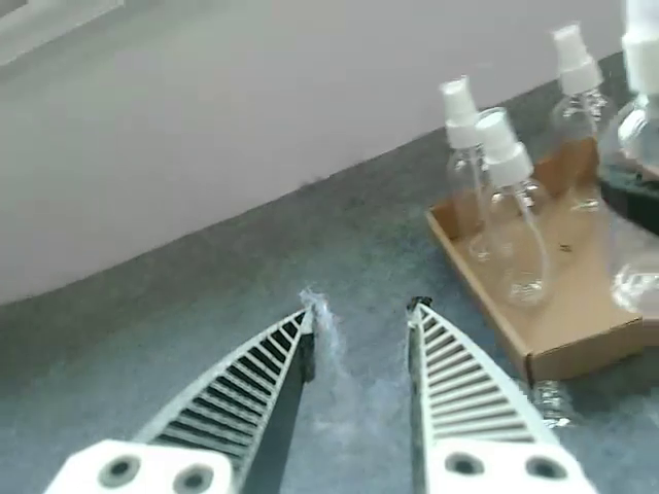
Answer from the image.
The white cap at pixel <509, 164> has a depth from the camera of 0.263 meters.
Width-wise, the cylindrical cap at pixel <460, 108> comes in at 0.018 meters.
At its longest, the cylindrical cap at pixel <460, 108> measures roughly 0.044 meters.
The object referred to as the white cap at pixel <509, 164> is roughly 0.045 meters long.
